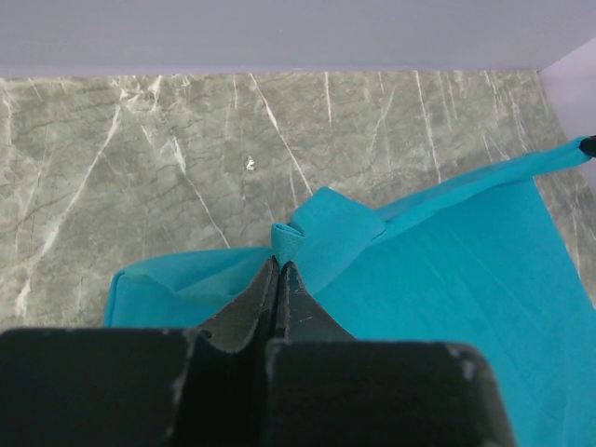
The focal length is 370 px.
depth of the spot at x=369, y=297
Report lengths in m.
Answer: About 0.342 meters.
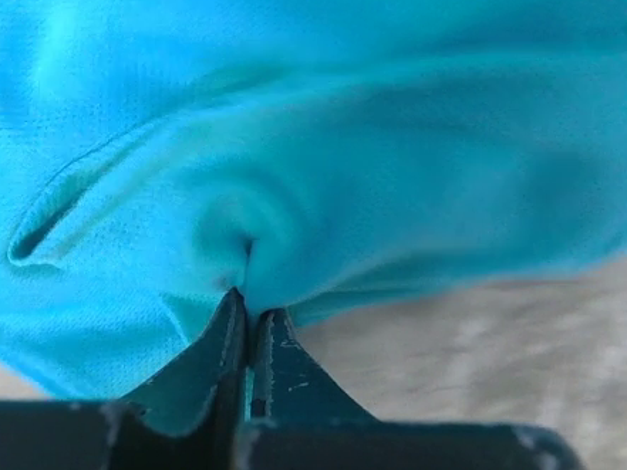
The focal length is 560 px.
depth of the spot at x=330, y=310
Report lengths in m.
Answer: About 0.156 meters.
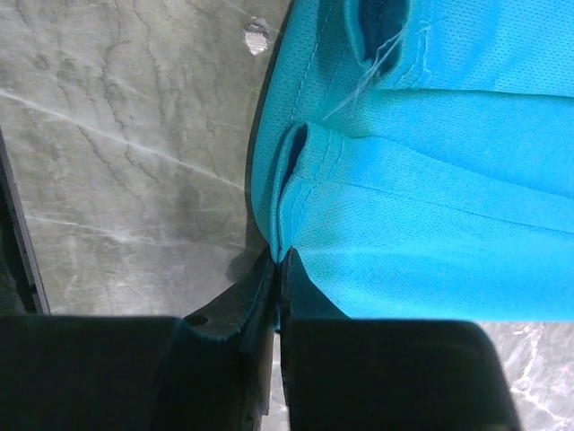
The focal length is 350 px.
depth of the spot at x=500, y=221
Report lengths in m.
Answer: About 0.169 meters.
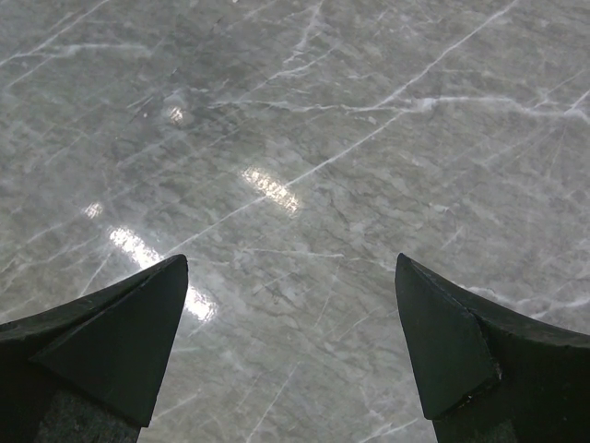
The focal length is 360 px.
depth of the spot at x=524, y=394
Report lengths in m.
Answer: About 0.062 meters.
